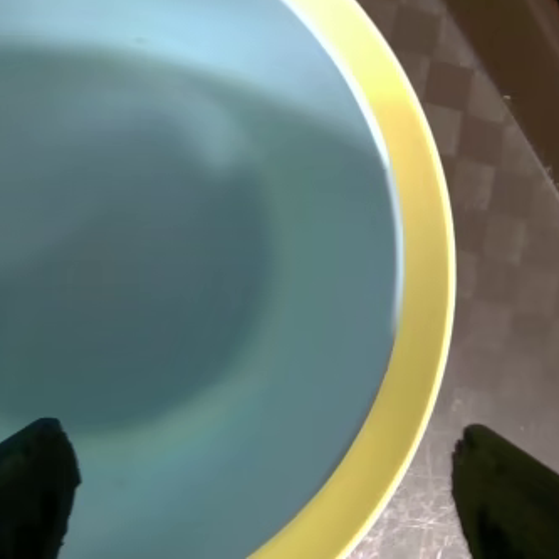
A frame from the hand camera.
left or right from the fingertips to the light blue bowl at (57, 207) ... Left.
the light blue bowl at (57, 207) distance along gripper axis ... 5.8 cm.
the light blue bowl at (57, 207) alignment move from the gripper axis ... Left: 5.1 cm, up: 2.3 cm.
